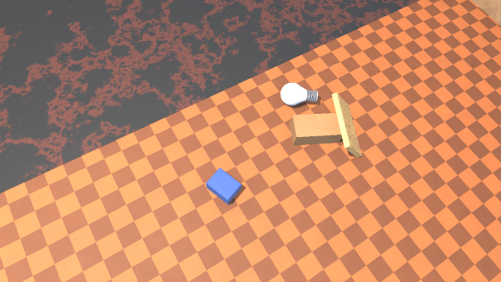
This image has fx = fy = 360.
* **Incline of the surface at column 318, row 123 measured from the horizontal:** 0 degrees
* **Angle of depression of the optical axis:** 63 degrees
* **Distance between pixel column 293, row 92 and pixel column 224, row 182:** 252 mm
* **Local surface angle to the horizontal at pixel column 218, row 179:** 0 degrees
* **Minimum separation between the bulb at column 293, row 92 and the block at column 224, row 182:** 215 mm
